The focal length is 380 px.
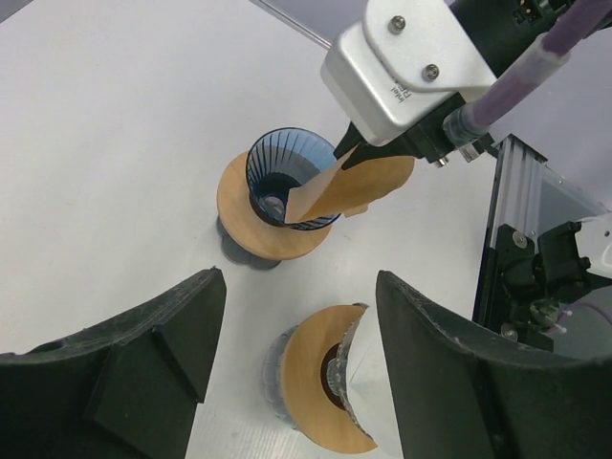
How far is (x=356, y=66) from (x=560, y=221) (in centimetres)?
70.6

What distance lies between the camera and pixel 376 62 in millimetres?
125

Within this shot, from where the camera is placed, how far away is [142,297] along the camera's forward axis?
1.243 feet

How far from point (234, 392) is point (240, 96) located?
1.240 feet

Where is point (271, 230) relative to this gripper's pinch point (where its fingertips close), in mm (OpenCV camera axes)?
(-32, -18, 204)

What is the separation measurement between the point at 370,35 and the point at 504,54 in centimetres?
9.1

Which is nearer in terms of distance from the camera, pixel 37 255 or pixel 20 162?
pixel 37 255

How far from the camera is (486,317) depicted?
527 mm

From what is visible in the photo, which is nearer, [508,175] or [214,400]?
[214,400]

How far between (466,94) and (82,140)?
42.3 cm

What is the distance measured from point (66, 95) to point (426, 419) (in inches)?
19.83

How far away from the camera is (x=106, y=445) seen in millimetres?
71

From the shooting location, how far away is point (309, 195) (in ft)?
0.860

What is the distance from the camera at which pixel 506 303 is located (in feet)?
1.785

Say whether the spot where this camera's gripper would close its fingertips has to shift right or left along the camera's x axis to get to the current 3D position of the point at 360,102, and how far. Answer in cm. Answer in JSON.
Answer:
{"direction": "right", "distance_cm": 2.3}

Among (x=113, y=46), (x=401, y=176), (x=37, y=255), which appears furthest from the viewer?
(x=113, y=46)

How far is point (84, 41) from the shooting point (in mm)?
461

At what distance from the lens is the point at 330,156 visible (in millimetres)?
343

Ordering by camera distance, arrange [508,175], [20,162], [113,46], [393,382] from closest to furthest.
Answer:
1. [393,382]
2. [20,162]
3. [113,46]
4. [508,175]

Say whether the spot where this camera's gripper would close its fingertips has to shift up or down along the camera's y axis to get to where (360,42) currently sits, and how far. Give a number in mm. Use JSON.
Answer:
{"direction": "up", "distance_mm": 80}

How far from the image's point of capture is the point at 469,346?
0.238 feet

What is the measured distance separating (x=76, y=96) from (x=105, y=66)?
0.058 metres

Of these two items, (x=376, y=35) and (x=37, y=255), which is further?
(x=37, y=255)

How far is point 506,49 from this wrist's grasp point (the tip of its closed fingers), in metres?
0.143

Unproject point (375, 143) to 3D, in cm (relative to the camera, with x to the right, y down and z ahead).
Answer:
(2.5, -3.5, 14.6)

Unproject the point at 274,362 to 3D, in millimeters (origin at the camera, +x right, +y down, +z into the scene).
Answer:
(-36, 131, 378)

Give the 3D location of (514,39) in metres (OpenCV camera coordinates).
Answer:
(0.095, -0.090, 0.171)
